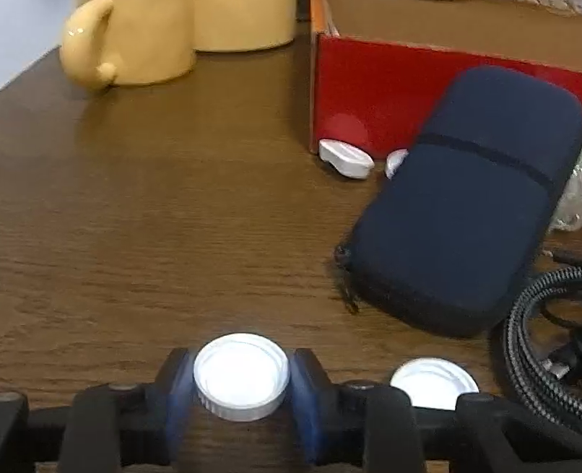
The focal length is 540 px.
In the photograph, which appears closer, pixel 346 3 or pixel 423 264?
pixel 423 264

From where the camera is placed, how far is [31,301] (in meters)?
0.198

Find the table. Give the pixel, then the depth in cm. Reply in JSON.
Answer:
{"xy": [31, 239], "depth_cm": 23.2}

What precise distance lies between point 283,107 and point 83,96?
0.501 feet

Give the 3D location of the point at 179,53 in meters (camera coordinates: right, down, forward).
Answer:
(-0.086, -0.144, 0.400)

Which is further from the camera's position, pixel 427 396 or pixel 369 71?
pixel 369 71

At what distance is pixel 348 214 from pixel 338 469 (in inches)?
5.33

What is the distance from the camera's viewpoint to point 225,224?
0.811ft

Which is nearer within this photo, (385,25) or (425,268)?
(425,268)

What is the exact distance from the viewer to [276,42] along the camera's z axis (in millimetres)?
470

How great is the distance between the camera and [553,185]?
0.204 meters

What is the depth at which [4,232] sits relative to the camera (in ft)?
0.770

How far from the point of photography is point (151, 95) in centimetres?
37.8

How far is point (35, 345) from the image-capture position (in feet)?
0.590

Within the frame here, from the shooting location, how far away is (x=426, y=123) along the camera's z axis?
237 mm

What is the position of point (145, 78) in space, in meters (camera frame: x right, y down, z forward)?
(-0.110, -0.121, 0.390)

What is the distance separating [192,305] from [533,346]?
129mm

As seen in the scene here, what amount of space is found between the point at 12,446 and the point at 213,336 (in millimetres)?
116

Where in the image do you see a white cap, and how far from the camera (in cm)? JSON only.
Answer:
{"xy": [242, 374], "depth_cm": 16.0}
